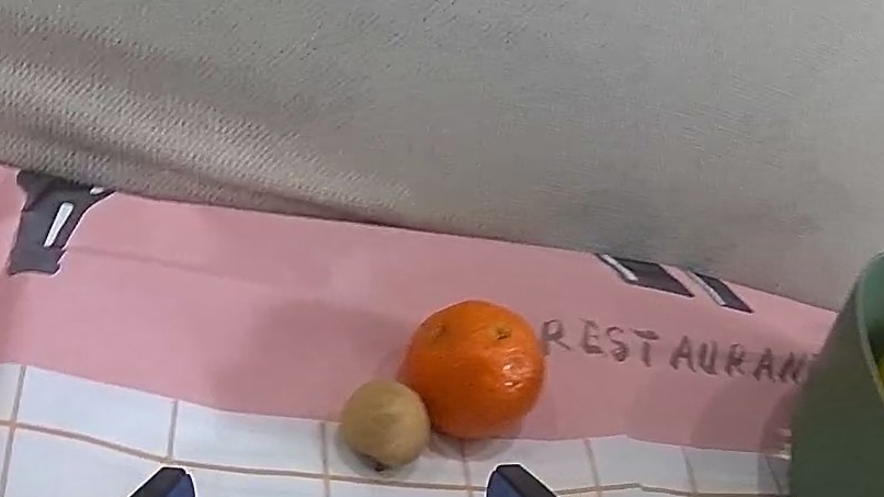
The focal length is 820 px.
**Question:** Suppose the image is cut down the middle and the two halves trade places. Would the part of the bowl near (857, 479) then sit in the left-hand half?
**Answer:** yes

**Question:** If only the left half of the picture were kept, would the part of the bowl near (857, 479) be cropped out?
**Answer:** yes

